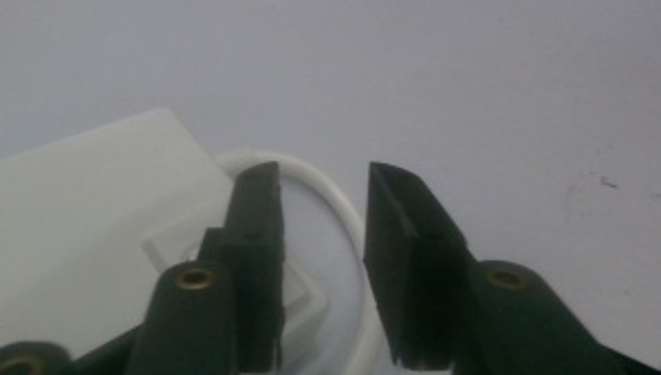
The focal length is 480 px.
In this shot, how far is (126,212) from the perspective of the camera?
0.124 meters

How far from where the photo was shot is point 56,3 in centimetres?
20.8

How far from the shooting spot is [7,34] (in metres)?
0.187

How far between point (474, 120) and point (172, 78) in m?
0.141

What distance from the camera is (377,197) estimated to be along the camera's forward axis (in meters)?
0.100

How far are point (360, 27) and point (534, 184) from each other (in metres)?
0.120

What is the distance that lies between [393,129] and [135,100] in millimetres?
110

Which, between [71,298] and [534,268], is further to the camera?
[534,268]

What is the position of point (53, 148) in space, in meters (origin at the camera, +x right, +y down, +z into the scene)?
(-0.080, -0.011, 0.131)

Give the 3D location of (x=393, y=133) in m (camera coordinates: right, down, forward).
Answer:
(0.027, -0.024, 0.212)

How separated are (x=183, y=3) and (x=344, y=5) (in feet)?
0.300

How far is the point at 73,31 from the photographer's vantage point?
0.199m

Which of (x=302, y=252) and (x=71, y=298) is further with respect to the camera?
(x=302, y=252)

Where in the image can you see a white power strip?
[29, 230]

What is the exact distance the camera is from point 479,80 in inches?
10.16

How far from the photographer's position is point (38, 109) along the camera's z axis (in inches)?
6.59

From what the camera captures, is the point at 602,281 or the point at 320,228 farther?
the point at 602,281

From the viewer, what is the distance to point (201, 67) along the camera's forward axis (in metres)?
0.206
